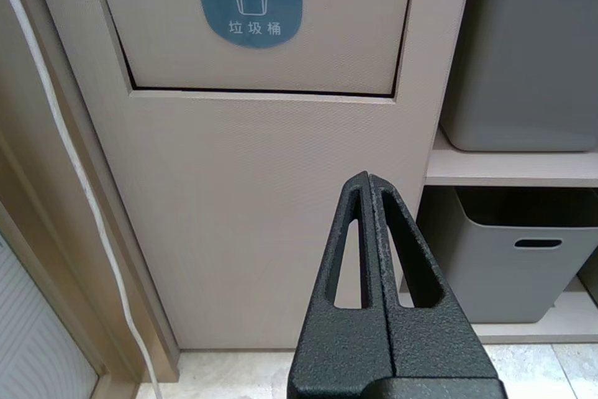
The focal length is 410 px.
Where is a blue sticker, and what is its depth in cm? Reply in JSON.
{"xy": [251, 3], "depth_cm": 40.9}
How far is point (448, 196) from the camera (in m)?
0.738
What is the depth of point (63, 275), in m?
0.551
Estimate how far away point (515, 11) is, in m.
0.466
